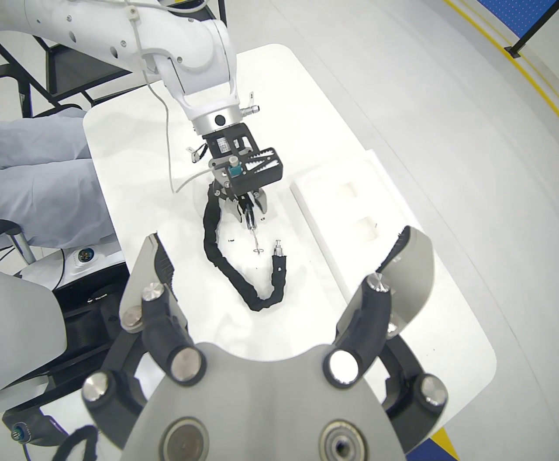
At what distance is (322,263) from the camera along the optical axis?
44.0 centimetres

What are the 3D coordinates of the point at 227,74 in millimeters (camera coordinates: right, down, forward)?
(-62, -196, 274)

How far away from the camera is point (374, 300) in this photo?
2.98 inches

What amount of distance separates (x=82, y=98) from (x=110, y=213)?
1.331 metres

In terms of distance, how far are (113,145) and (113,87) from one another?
1215 mm

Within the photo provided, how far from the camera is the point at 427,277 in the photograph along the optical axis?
0.081 metres

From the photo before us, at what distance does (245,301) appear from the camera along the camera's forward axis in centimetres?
39.5

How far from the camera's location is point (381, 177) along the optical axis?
45.9cm

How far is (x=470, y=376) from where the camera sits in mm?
387

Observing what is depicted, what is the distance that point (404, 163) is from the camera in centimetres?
123.0

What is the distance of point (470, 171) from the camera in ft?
4.106

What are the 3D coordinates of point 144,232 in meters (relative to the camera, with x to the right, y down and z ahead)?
(-0.273, 0.027, 0.433)

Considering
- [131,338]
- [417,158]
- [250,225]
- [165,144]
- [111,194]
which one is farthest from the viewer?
[417,158]

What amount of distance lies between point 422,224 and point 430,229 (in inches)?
2.26

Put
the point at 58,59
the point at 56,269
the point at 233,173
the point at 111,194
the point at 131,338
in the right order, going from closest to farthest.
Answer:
the point at 131,338 < the point at 233,173 < the point at 111,194 < the point at 56,269 < the point at 58,59

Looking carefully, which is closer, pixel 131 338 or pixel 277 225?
pixel 131 338

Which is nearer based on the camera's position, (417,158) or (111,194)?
(111,194)

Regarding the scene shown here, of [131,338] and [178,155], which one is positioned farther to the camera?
[178,155]

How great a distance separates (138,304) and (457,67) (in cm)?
244.8

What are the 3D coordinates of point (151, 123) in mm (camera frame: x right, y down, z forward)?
(-298, -237, 499)

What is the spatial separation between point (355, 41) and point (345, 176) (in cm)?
169.5

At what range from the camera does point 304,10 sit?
156.4 centimetres

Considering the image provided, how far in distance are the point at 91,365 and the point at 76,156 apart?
0.642m
